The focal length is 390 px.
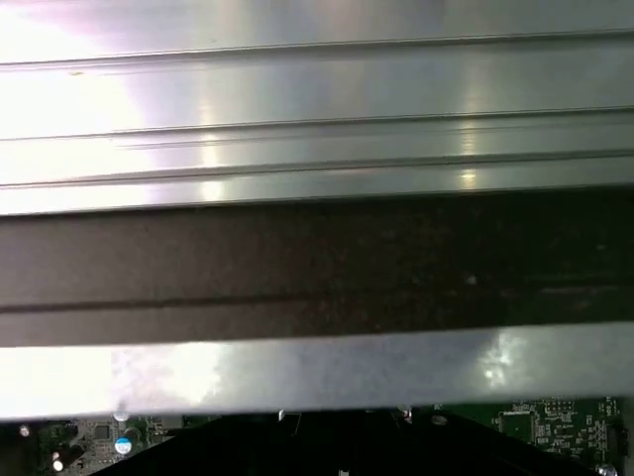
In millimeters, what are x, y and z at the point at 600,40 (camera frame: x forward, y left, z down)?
(202, -148, -107)

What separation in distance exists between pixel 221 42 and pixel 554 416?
25.0 cm

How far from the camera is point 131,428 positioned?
7.32 inches

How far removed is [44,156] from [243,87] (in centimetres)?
11.4

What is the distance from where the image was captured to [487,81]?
0.671 feet

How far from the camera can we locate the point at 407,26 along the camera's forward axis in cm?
20.3

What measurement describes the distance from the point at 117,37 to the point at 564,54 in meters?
0.234

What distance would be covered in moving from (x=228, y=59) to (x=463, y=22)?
12.4 cm

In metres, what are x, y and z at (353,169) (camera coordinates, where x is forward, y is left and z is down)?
(0.208, -0.020, -0.040)

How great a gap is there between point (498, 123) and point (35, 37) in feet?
0.815

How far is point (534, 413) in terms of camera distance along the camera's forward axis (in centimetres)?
18.4

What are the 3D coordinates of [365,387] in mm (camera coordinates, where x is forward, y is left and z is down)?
(40, -5, 15)

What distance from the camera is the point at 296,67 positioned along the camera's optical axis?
0.674 feet

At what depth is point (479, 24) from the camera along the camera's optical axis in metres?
0.202

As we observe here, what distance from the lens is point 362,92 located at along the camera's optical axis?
0.207 m

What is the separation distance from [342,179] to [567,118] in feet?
0.396

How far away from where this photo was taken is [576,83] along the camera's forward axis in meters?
0.201

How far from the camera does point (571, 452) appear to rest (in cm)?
18.5
